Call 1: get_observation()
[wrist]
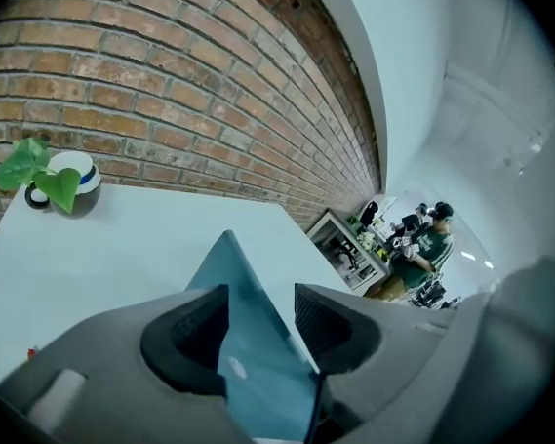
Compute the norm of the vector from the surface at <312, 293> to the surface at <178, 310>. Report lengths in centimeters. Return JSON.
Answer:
{"value_cm": 8.3}
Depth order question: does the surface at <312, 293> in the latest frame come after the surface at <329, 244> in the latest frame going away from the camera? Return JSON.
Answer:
{"value": false}
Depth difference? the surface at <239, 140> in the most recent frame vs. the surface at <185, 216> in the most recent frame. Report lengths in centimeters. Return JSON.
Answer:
{"value_cm": 14.4}
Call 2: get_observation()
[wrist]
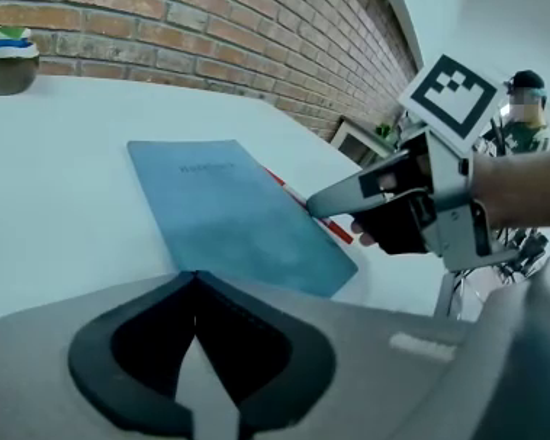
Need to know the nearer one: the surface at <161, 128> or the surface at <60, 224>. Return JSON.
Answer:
{"value": "surface at <60, 224>"}
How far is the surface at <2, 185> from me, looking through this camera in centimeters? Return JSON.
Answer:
{"value_cm": 7.9}
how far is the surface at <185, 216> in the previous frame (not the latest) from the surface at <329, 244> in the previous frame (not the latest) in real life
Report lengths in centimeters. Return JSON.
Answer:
{"value_cm": 283.6}
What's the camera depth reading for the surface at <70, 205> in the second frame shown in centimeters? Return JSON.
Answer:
{"value_cm": 11.3}
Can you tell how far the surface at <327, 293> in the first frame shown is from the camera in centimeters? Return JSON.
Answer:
{"value_cm": 9.2}
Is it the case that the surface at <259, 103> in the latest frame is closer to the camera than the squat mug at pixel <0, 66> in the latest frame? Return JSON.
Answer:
{"value": false}
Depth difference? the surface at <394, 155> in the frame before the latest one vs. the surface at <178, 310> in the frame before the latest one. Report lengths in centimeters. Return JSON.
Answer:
{"value_cm": 109.5}
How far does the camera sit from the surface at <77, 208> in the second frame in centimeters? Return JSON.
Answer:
{"value_cm": 11.6}
